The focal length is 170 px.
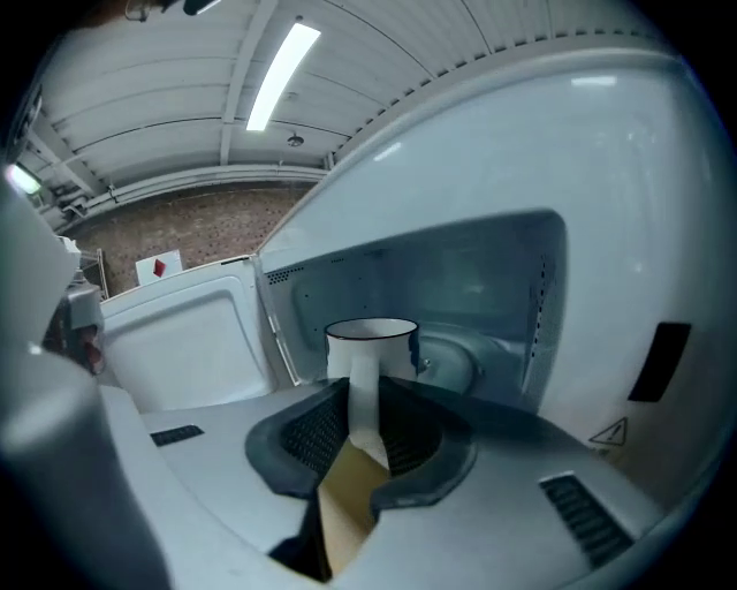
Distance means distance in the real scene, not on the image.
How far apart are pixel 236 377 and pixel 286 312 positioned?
0.140 meters

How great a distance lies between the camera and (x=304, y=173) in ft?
8.352

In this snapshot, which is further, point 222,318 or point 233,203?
point 233,203

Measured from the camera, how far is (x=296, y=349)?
0.911 feet

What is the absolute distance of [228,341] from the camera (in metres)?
0.223

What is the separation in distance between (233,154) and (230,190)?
1.841 feet

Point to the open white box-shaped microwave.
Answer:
[599,160]

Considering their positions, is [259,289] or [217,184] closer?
[259,289]

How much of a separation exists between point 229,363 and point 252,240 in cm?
284.4

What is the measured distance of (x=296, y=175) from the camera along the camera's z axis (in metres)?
2.519

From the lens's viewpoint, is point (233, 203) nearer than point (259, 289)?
No

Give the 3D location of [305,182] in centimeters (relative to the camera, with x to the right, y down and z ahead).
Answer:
(-116.1, -206.6, 291.0)

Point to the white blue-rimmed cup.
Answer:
(372, 342)

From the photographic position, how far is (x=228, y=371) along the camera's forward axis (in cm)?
22.3

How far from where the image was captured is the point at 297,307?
276 millimetres

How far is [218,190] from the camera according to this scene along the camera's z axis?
1.955 m

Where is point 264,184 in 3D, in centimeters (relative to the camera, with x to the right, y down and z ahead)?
(-172.3, -178.8, 242.1)

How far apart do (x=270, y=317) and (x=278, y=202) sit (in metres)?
3.146

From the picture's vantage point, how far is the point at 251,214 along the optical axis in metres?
2.358
